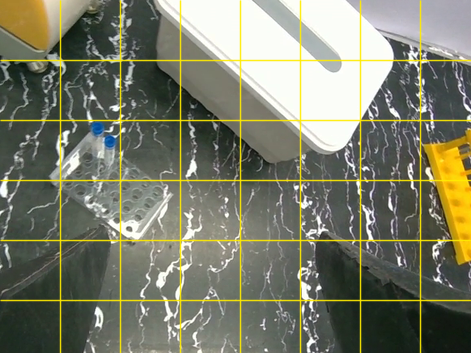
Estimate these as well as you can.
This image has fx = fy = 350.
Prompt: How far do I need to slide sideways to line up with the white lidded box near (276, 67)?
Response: It's 7.4 cm to the right.

